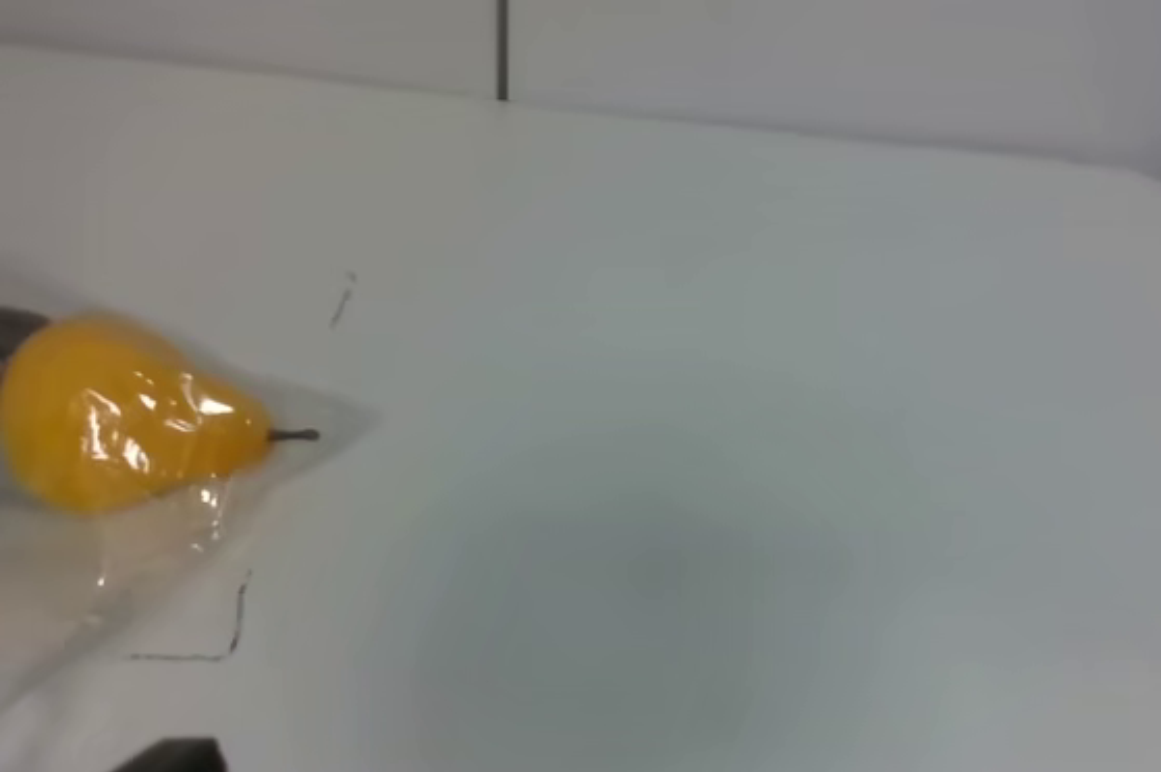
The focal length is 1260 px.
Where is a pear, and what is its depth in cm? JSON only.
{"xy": [113, 424], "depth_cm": 47.1}
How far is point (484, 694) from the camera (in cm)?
44.9
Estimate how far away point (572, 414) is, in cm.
54.8
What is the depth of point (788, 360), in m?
0.586
